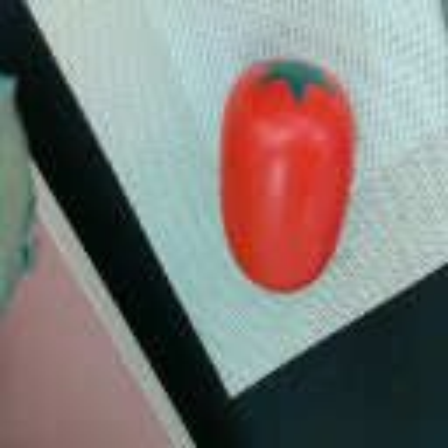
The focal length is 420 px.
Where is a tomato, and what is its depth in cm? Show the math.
Position in the image: (288, 173)
Edge pixels: (222, 176), (351, 176)
Span in pixels = 351 - 222 = 129 px
Physical span ≈ 4.2 cm
Distance = focal length * physical span / span in pixels = 420 * 4.2 / 129 = 13.7 cm
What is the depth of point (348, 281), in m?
0.194
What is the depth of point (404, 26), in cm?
16.0
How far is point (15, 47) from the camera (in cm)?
16.6
